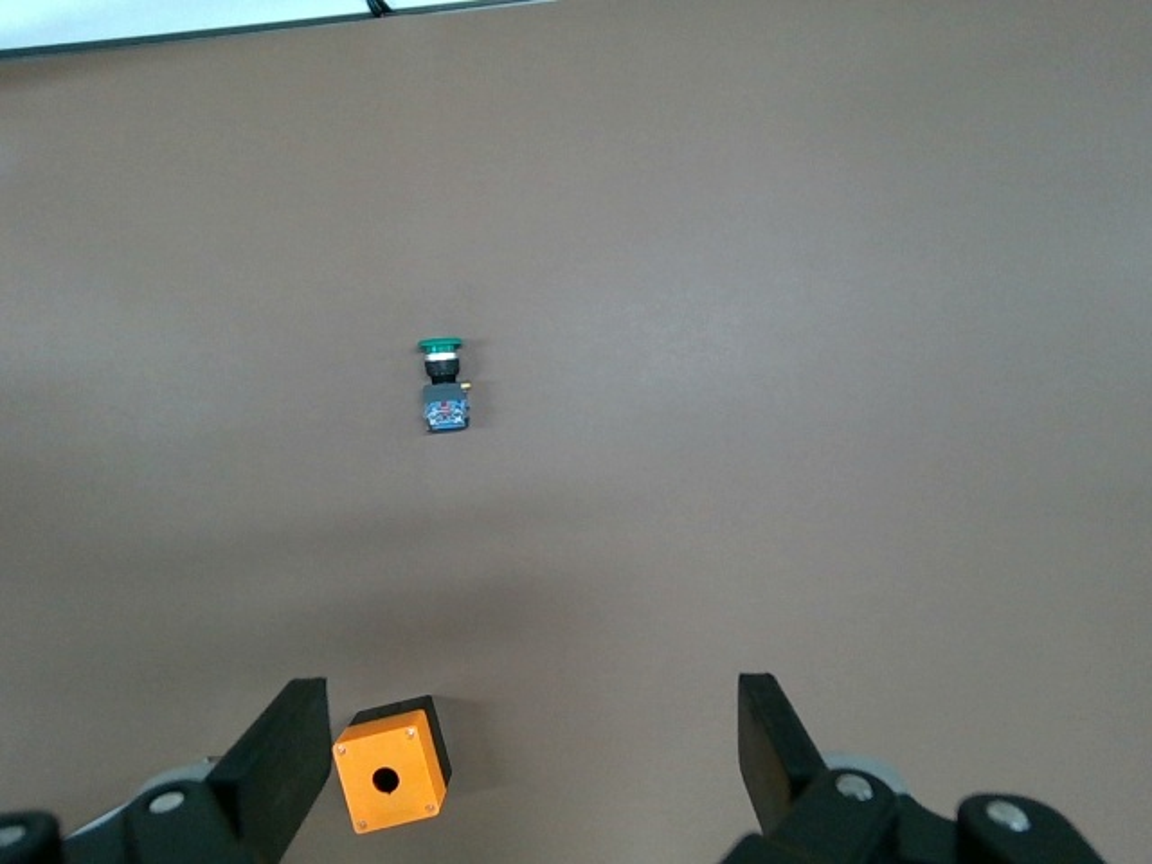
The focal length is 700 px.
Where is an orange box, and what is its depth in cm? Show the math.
Position in the image: (393, 765)
Opposite edges: (377, 708), (408, 821)
Size in the image = √((408 - 377)² + (821 - 708)²) = 117 px
Real size ≈ 9.6 cm
Depth = focal length × real size / size in the image = 700 × 9.6 / 117 = 57.4 cm
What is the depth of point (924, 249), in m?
0.613
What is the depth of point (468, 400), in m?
0.620
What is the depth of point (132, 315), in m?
0.616
